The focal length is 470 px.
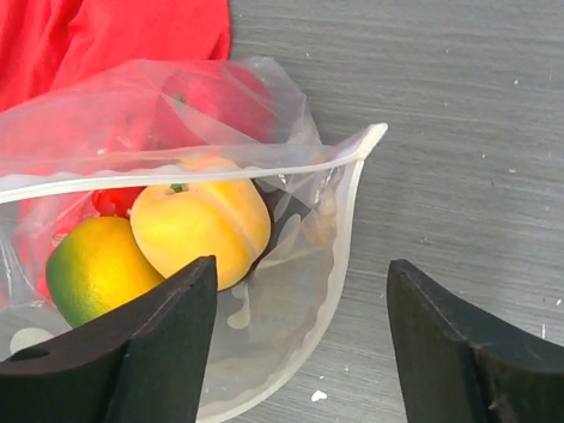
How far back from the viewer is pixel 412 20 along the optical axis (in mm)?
348

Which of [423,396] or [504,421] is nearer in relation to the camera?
[504,421]

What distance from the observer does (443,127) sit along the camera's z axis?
0.329 metres

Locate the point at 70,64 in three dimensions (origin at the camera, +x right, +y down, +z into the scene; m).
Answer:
(-0.170, -0.119, 0.386)

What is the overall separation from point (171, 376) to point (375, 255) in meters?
0.243

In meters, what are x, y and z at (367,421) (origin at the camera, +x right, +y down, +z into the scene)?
(0.057, 0.141, 0.312)

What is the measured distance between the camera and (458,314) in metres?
0.094

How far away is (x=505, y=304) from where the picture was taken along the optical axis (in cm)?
30.0

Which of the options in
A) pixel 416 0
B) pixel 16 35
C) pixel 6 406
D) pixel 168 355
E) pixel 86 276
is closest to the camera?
pixel 6 406

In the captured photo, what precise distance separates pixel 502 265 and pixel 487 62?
144mm

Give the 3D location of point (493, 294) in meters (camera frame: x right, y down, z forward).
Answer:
(0.140, 0.055, 0.303)

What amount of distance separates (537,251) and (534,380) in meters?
0.285

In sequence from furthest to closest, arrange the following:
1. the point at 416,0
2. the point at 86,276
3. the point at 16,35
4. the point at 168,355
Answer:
the point at 16,35 > the point at 416,0 > the point at 86,276 > the point at 168,355

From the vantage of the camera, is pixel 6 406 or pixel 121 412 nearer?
pixel 6 406

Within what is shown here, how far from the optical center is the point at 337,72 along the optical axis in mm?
357

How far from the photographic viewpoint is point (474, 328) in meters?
0.087

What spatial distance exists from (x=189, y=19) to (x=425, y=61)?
188mm

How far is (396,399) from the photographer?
0.309m

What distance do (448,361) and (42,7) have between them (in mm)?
443

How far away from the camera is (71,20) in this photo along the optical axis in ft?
1.319

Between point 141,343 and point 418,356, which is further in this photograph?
point 418,356

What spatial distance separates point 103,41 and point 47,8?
0.265 ft

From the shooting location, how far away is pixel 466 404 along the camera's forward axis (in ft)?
0.244
